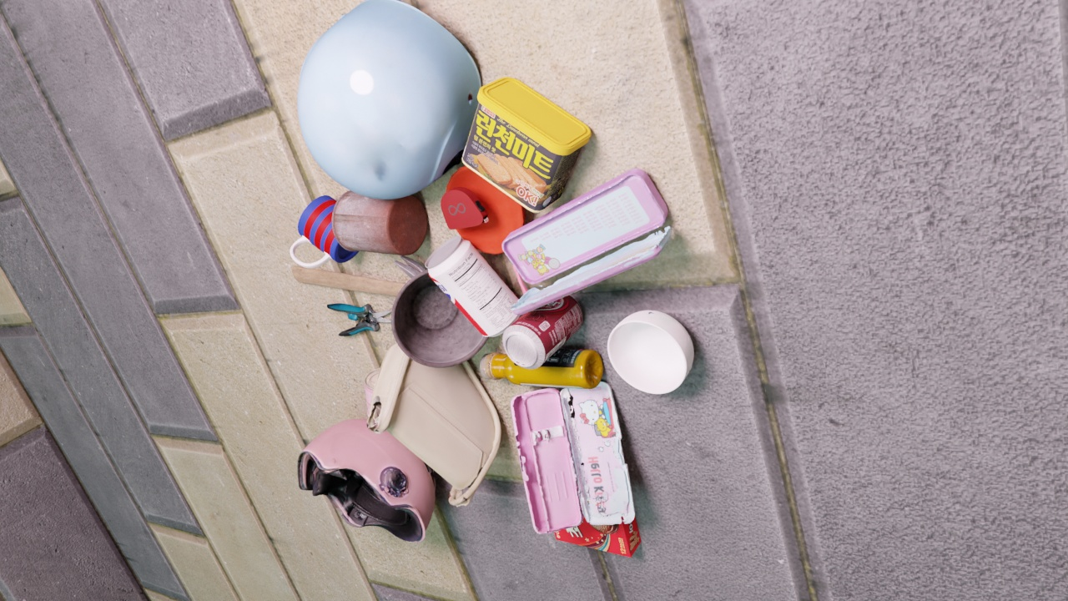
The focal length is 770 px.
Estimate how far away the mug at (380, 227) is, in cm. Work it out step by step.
Opposite edges: (331, 221), (428, 226)
Actual size ~ 14.0 cm
Size in pixels = sqrt((428 - 331)**2 + (226 - 221)**2) = 97 px
Depth = focal length * actual size / size in pixels = 770 * 14.0 / 97 = 111.1 cm
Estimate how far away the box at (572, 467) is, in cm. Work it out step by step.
Opposite edges: (552, 388), (576, 526)
Actual size ~ 19.7 cm
Size in pixels = sqrt((576 - 552)**2 + (526 - 388)**2) = 140 px
Depth = focal length * actual size / size in pixels = 770 * 19.7 / 140 = 108.3 cm
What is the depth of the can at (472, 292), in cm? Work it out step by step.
Opposite edges: (438, 247), (508, 326)
Actual size ~ 14.2 cm
Size in pixels = sqrt((508 - 438)**2 + (326 - 247)**2) = 106 px
Depth = focal length * actual size / size in pixels = 770 * 14.2 / 106 = 103.2 cm
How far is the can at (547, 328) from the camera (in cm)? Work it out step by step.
Opposite edges: (510, 360), (577, 301)
Actual size ~ 11.6 cm
Size in pixels = sqrt((577 - 510)**2 + (360 - 301)**2) = 89 px
Depth = focal length * actual size / size in pixels = 770 * 11.6 / 89 = 100.4 cm
